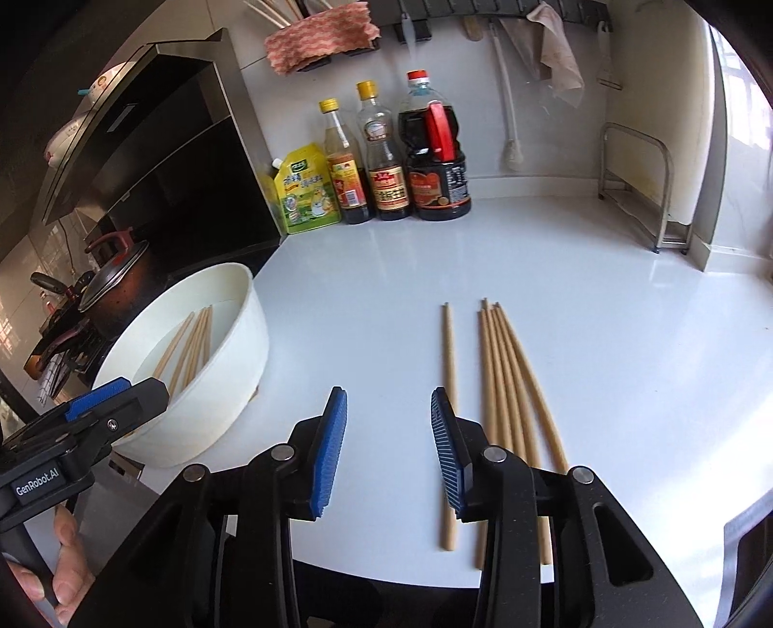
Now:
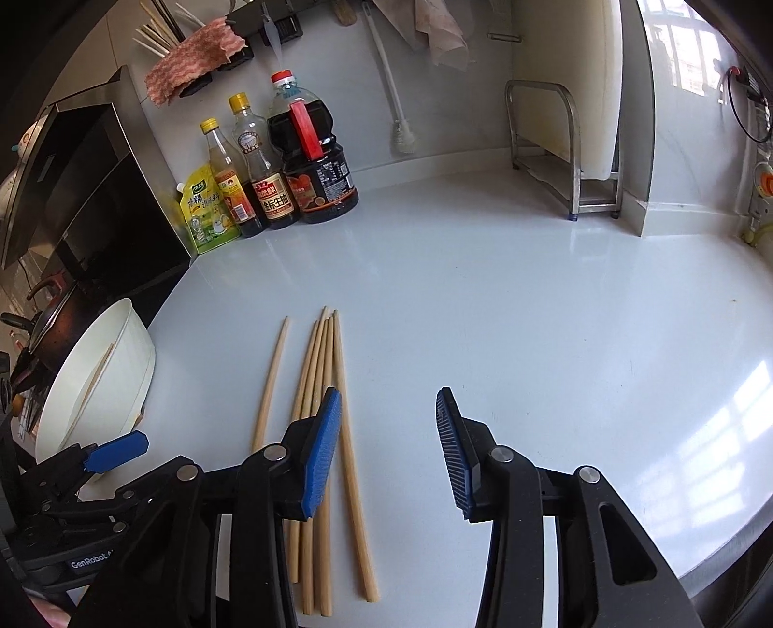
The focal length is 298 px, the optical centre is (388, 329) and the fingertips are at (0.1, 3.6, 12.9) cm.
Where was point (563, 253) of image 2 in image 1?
[642, 280]
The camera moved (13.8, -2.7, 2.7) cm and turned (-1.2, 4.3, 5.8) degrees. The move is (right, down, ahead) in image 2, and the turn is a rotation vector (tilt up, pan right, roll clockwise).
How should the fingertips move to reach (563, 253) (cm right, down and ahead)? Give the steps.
In image 1: (642, 280)
Lens distortion: too large to triangulate
Estimated depth ≈ 26.1 cm
Right of the camera ≈ 18.1 cm
Down from the camera ≈ -7.9 cm
From the fingertips = (right, down, depth) - fingertips = (18.1, -7.9, 26.1) - (0.1, 3.6, 12.9) = (18.0, -11.5, 13.2) cm
Would closing now pinch that exact spot? no
